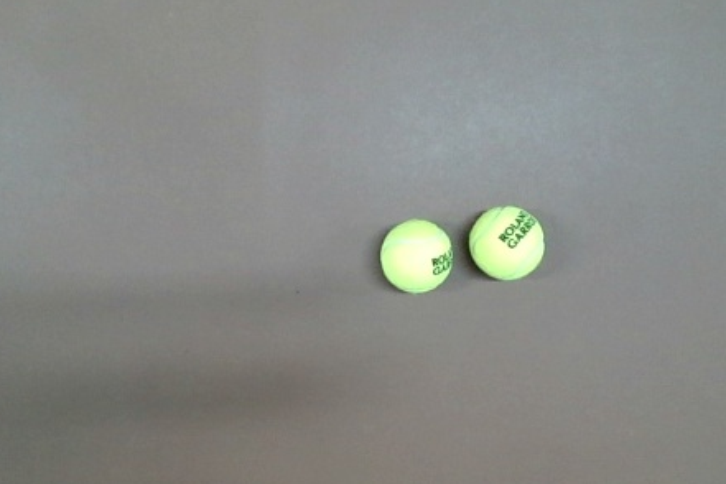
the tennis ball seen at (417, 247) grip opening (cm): 6.5
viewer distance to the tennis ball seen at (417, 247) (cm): 57.5
